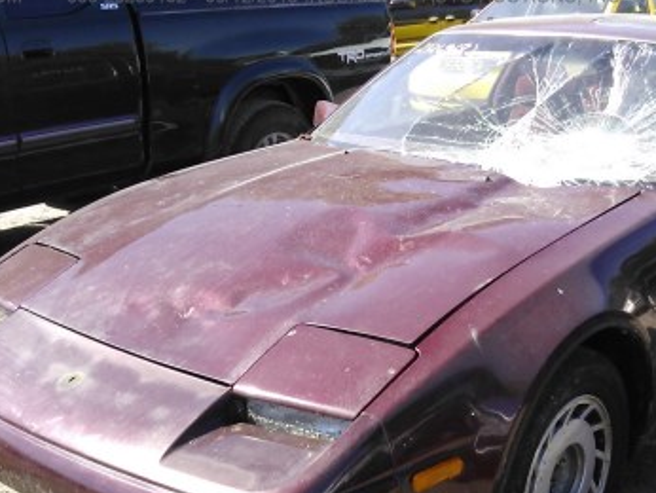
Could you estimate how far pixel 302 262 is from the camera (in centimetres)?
280

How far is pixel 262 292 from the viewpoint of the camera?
2666mm

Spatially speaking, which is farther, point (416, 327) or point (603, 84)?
point (603, 84)

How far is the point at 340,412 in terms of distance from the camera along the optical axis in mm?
2211

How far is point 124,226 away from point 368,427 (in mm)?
1390

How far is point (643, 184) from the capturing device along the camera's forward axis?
3.24 metres

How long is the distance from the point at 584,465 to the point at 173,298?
1.29 metres

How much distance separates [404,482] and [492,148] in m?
1.74

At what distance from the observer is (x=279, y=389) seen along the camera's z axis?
2.31 m

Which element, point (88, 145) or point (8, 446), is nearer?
point (8, 446)

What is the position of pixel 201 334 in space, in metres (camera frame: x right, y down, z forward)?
(-0.32, 0.23, 2.55)

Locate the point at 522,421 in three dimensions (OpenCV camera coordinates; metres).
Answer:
(0.49, 0.45, 2.44)

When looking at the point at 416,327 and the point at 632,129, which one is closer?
the point at 416,327

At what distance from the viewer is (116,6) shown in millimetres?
5550

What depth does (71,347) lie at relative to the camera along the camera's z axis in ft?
8.71

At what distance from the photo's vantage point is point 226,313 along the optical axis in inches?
102

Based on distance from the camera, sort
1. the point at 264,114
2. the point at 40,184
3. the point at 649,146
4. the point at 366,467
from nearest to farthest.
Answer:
the point at 366,467 < the point at 649,146 < the point at 40,184 < the point at 264,114

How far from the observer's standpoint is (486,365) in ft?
7.80

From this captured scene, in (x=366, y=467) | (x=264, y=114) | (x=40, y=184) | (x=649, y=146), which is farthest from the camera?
(x=264, y=114)

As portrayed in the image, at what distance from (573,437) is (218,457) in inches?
42.7

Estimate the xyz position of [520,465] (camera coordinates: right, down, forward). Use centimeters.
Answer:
(50, 57, 248)

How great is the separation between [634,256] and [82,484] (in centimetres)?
170

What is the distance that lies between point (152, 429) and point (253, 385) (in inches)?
10.0
